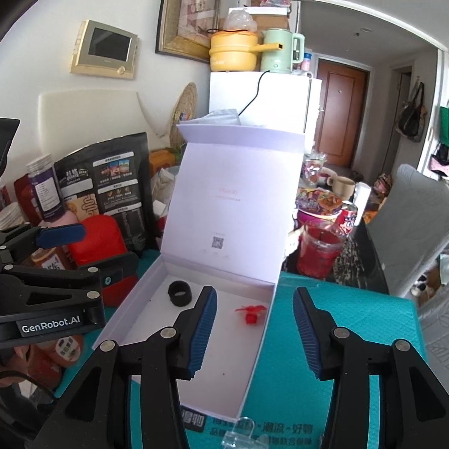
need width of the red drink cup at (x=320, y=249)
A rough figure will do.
The width across the red drink cup at (x=320, y=249) works out to 8 cm.
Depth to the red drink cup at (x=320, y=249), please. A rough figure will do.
Relative to the camera, the red drink cup at (x=320, y=249) sits at a depth of 37 cm.
